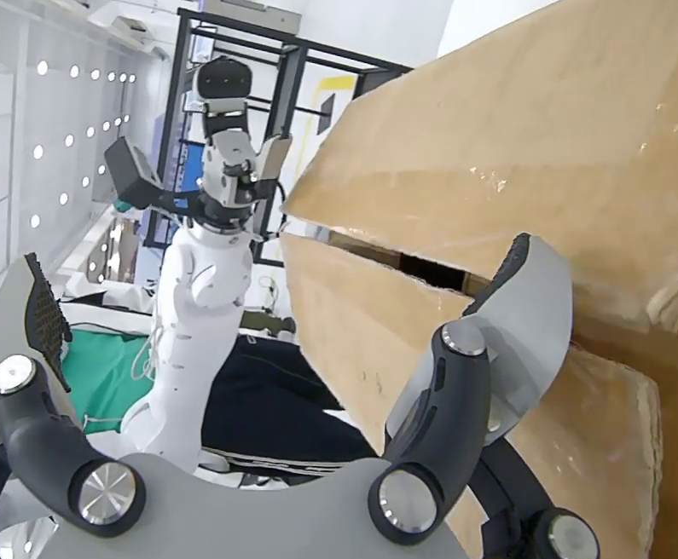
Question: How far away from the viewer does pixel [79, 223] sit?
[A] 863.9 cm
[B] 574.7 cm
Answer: [B]

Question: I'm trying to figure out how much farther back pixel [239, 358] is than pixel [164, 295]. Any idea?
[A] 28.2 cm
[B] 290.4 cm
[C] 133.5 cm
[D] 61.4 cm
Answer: [D]

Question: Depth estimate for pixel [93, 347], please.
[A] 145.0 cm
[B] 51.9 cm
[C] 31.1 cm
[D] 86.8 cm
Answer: [D]

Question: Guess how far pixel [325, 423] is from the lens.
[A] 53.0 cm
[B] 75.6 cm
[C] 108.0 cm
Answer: [C]

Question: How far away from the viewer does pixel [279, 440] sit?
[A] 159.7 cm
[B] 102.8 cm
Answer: [B]

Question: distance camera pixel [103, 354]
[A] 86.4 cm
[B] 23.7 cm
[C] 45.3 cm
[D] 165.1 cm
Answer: [A]

